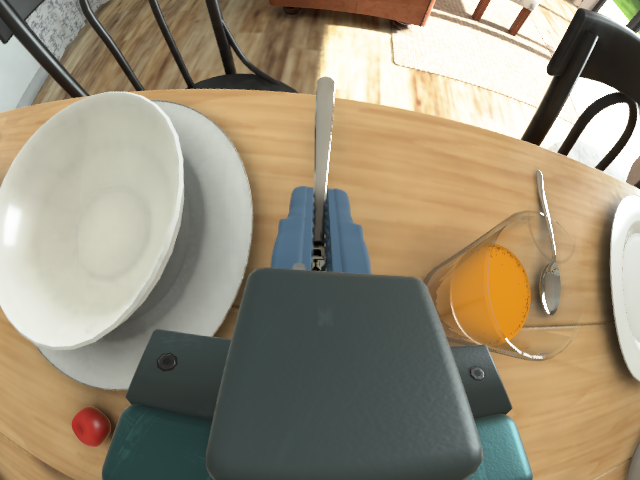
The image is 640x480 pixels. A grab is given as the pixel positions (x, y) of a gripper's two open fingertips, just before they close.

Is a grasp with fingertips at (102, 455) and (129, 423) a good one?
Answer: No

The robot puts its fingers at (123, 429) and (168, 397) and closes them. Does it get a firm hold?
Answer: No

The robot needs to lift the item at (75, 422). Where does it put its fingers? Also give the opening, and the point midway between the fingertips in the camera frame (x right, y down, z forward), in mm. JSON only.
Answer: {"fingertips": [[84, 392], [116, 452]], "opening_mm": 51, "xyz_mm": [-163, 136, 158]}

